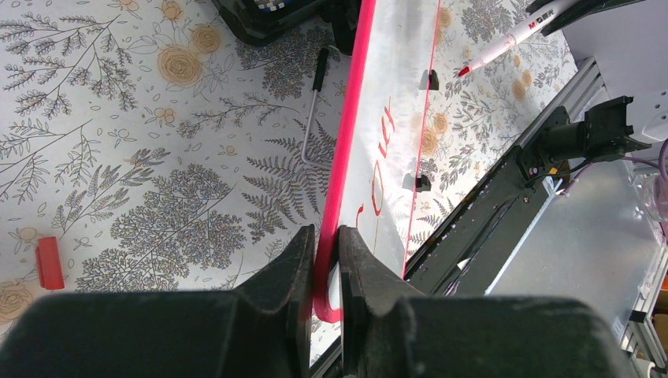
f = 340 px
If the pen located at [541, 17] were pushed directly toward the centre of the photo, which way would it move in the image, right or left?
left
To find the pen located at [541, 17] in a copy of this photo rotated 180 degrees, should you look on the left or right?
left
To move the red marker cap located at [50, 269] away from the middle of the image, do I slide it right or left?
left
